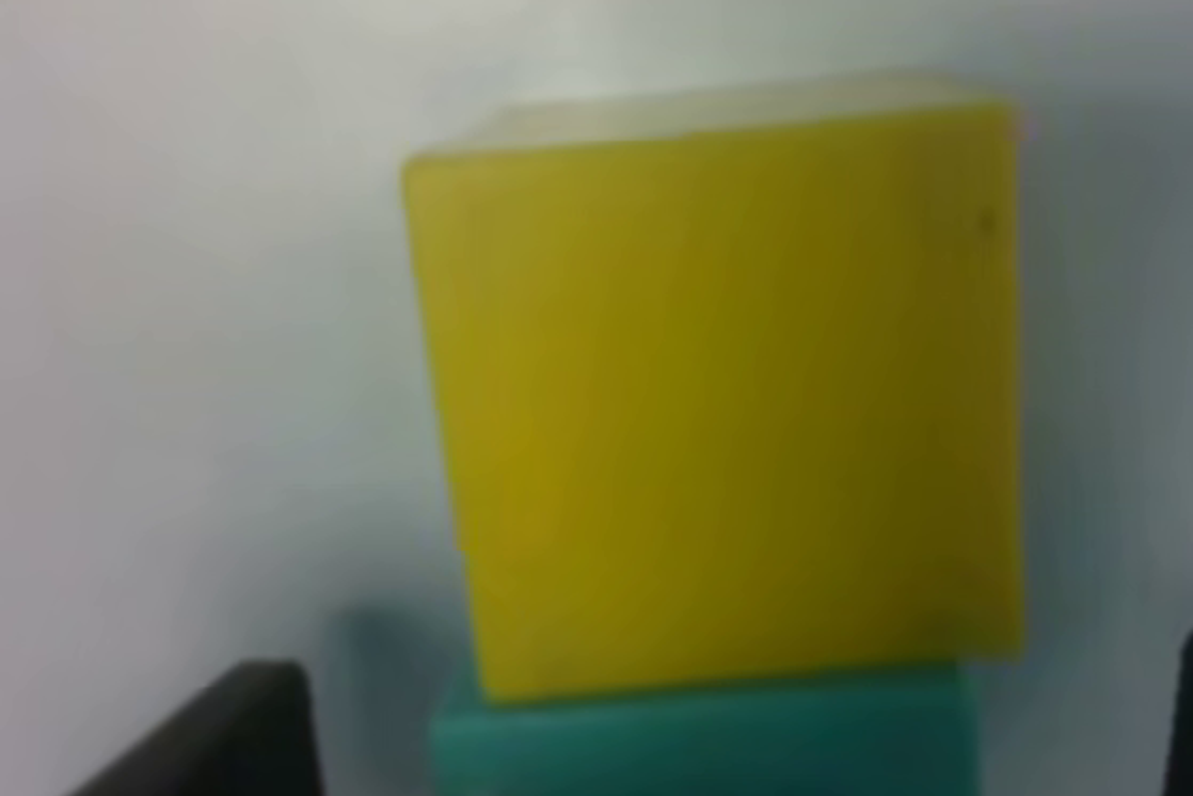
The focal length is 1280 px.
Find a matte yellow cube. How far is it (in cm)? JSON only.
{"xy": [718, 314], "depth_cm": 9.2}
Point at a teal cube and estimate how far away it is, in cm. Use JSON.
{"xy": [833, 784], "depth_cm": 10.0}
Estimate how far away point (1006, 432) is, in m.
0.096
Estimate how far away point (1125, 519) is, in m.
0.135
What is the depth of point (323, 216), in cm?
12.4
